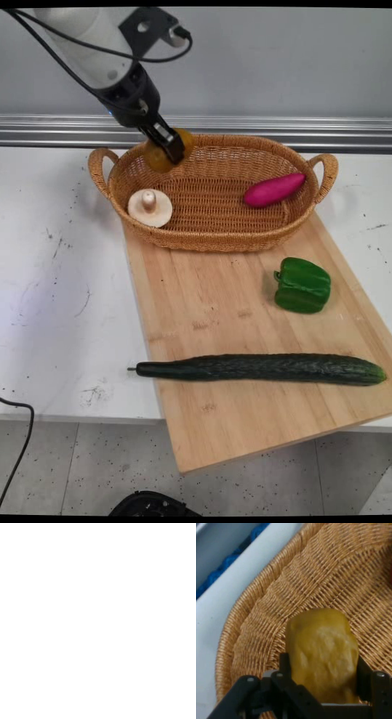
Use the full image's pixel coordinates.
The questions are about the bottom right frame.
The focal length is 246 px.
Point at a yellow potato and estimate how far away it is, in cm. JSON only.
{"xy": [323, 653], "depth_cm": 15.1}
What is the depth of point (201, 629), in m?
0.326
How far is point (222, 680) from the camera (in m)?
0.237
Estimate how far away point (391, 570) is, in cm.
29.8
